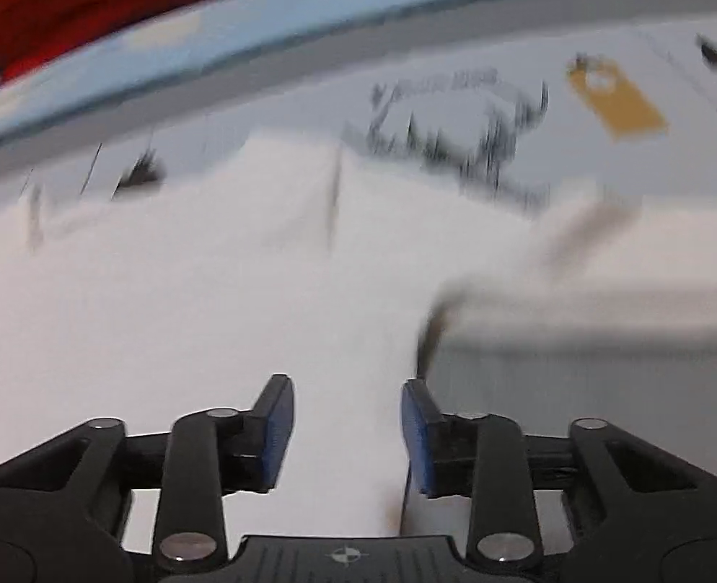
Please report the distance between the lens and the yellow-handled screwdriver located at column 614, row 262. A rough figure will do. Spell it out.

No yellow-handled screwdriver in view.

In this picture, how far from the camera is the spot at column 523, row 34? A rough figure will do. Spell it out.

Twenty inches.

Where in the image can you see the garment?

column 173, row 299

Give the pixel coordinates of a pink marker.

Not in the image.

